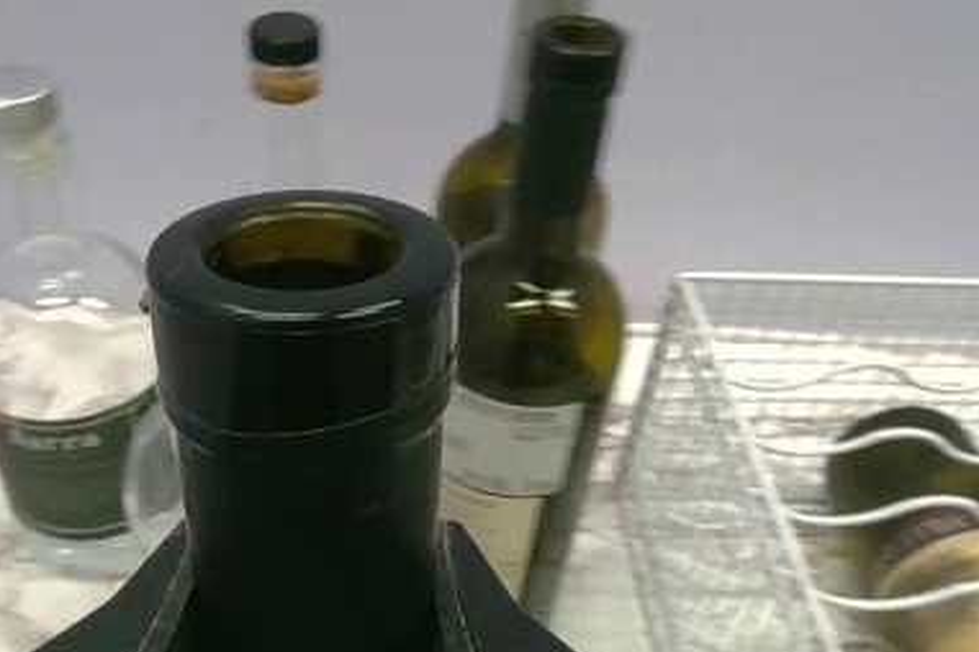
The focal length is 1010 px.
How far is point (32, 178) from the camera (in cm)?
38.1
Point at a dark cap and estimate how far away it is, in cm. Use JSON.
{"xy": [281, 34], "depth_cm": 37.3}
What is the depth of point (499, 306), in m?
0.344
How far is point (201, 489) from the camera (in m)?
0.097
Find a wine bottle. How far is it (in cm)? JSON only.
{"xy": [299, 304], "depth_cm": 8.4}
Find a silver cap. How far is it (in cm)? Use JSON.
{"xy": [14, 98], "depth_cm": 36.0}
